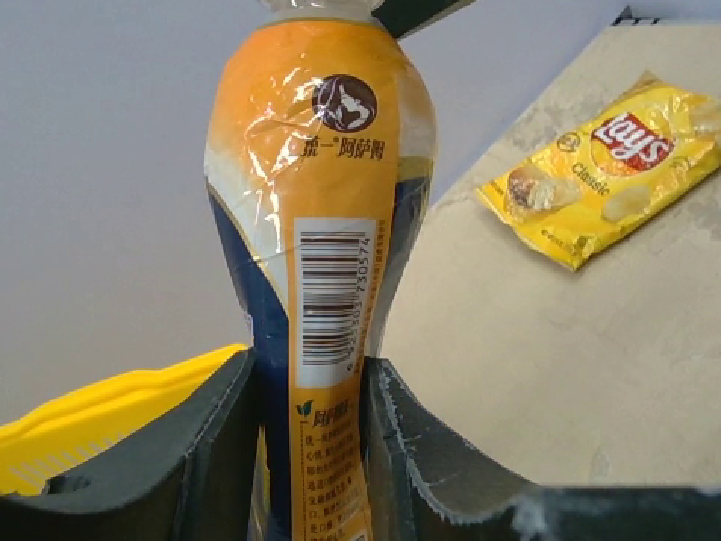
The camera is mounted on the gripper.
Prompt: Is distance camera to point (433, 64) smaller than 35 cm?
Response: no

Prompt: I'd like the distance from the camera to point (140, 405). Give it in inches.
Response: 15.4

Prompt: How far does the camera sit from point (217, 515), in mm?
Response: 84

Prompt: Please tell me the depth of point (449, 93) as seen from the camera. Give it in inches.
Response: 29.2

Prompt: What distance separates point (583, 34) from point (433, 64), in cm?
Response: 26.5

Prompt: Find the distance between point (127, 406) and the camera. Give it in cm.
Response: 39.3

